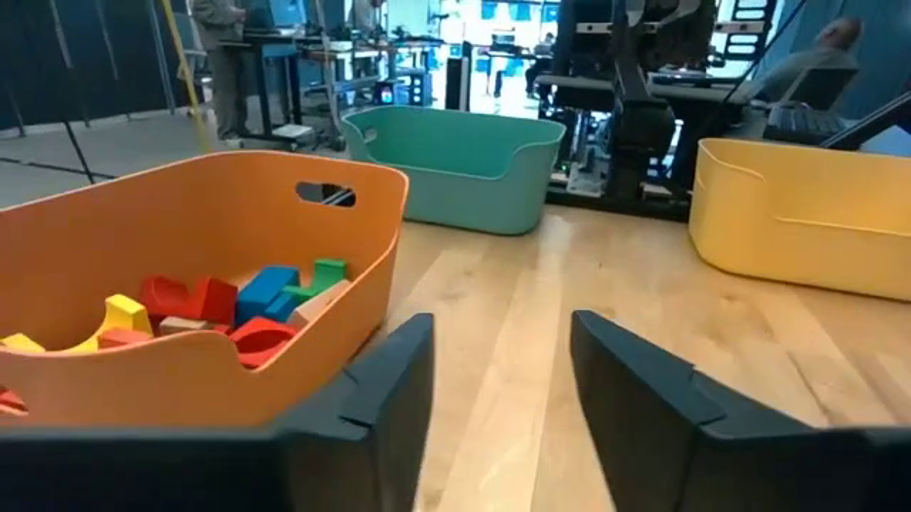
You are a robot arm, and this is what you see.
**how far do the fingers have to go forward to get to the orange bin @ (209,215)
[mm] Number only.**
289

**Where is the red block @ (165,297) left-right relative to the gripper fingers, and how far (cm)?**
22.7 to the left

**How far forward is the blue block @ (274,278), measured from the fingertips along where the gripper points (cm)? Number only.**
25.9

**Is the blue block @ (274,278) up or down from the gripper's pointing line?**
down

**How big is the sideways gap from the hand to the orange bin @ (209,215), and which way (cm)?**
22.6 to the left

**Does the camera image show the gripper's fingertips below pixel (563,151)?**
yes

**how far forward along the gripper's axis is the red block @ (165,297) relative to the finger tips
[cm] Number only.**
21.1

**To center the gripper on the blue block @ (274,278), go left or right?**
left

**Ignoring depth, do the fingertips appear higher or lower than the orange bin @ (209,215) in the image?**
lower

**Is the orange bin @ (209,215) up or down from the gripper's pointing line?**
down

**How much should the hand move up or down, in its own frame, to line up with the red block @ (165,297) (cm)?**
8.5 down

